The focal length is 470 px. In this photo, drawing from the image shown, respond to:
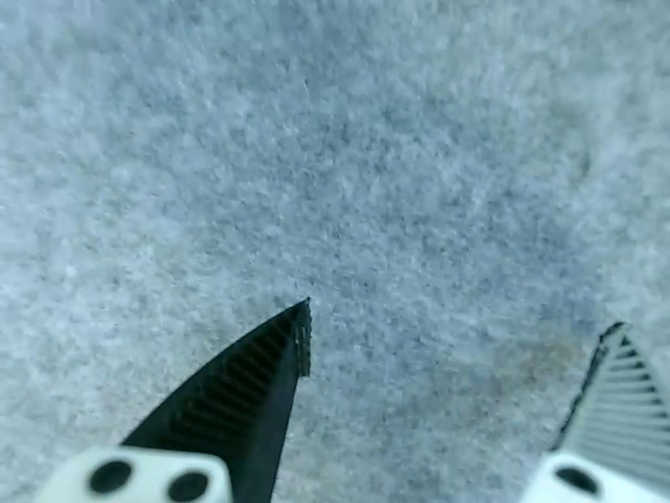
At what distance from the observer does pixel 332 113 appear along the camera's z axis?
140 millimetres

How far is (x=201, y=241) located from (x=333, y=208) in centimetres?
4.5

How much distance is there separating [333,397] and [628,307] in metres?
0.09

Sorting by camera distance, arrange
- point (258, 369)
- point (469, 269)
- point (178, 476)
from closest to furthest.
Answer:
point (178, 476) < point (258, 369) < point (469, 269)

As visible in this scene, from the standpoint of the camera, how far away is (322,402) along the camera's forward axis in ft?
0.51

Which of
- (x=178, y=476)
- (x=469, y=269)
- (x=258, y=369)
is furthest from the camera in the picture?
(x=469, y=269)

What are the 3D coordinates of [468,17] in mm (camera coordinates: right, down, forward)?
(37, -65, 130)

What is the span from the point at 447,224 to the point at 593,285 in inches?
1.77

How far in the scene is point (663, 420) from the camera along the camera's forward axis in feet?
0.28

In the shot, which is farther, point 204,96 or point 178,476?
point 204,96

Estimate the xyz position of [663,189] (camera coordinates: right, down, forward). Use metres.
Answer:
(0.091, -0.018, 0.130)

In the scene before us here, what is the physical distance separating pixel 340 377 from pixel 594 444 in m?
0.08

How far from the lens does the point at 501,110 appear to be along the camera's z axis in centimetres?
13.3

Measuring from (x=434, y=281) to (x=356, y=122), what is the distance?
0.174 ft

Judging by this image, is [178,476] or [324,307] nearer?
[178,476]

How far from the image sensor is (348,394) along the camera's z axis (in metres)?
0.15

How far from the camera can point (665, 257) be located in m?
0.13

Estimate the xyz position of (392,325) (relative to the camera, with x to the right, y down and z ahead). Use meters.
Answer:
(0.018, 0.022, 0.148)

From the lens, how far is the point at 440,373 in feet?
0.49

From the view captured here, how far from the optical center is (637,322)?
137 mm

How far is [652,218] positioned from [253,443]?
12.1 cm

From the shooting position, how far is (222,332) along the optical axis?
15.7 cm
